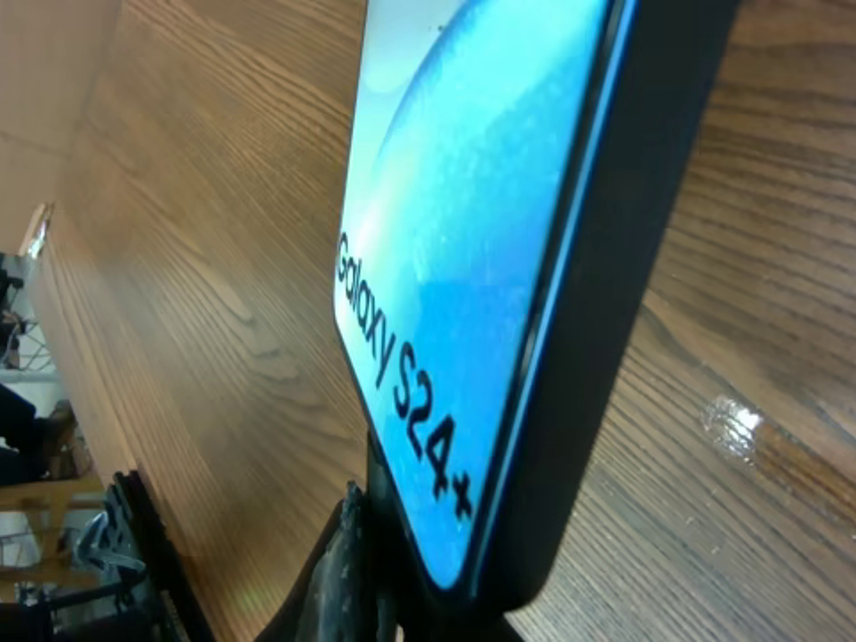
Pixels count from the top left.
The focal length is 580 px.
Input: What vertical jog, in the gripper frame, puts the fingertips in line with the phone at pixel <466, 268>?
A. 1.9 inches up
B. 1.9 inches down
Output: A.
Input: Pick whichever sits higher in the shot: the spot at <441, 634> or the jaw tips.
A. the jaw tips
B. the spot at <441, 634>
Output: A.
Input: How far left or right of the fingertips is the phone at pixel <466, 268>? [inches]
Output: 0.3 inches to the right
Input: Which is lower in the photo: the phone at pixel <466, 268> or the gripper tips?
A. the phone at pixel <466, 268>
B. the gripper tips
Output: B.
